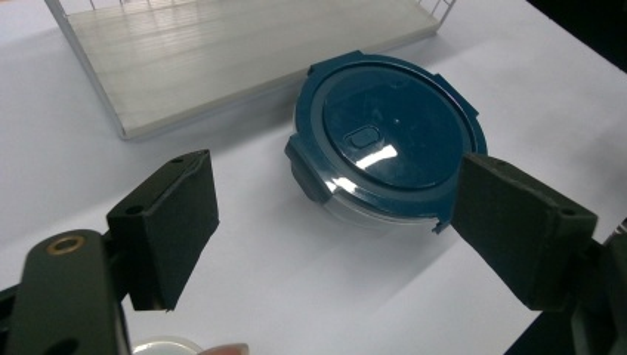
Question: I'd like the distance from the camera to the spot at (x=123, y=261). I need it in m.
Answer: Its depth is about 0.071 m.

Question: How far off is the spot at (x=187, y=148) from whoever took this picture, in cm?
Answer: Maybe 27.1 cm.

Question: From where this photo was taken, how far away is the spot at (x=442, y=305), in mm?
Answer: Somewhere near 246 mm.

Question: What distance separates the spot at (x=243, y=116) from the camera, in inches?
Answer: Somewhere near 11.8 in.

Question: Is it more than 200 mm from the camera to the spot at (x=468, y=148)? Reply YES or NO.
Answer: YES.

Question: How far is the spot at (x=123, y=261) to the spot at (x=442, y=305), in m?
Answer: Close to 0.239 m.

